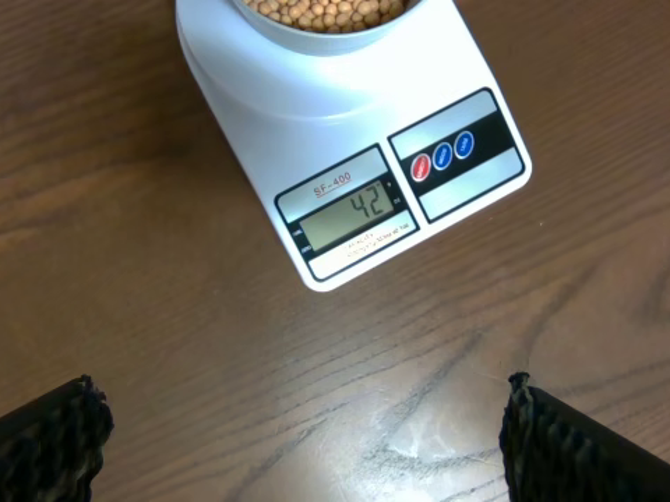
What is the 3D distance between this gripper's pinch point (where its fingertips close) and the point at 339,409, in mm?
187

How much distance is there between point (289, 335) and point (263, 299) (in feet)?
0.088

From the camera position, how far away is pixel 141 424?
0.259 metres

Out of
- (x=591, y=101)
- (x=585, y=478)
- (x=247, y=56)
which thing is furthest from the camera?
(x=591, y=101)

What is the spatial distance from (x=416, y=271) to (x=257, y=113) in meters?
0.131

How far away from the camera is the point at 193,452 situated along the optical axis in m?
0.261

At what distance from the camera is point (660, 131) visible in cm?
29.9

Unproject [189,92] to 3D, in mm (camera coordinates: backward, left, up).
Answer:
(-268, 88, 96)

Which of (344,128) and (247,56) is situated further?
(344,128)

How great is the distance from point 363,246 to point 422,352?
76mm

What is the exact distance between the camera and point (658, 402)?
292 millimetres

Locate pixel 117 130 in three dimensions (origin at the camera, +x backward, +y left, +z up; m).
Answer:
(-0.263, 0.130, 0.072)

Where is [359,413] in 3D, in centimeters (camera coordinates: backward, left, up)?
(-27.2, -1.4, -9.7)

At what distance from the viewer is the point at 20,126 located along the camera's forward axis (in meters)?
0.257

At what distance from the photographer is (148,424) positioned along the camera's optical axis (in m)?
0.259

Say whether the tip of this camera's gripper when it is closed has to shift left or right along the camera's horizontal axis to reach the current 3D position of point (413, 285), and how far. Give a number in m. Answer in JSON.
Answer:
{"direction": "right", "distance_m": 0.054}

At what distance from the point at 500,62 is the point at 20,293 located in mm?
324

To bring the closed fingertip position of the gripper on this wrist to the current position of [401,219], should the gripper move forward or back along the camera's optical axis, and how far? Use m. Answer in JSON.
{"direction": "forward", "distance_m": 0.167}

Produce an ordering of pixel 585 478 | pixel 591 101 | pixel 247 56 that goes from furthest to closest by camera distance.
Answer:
pixel 591 101
pixel 247 56
pixel 585 478

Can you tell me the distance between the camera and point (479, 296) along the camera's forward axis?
0.927 ft

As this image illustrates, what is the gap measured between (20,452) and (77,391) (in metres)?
0.019

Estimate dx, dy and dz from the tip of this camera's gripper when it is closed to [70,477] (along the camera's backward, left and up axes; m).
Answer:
(0.008, 0.047, -0.011)

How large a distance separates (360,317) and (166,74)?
0.615 feet

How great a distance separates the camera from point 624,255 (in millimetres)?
293

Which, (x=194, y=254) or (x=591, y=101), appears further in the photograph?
(x=591, y=101)

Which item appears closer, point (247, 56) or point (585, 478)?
point (585, 478)

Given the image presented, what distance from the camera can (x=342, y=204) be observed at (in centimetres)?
25.7
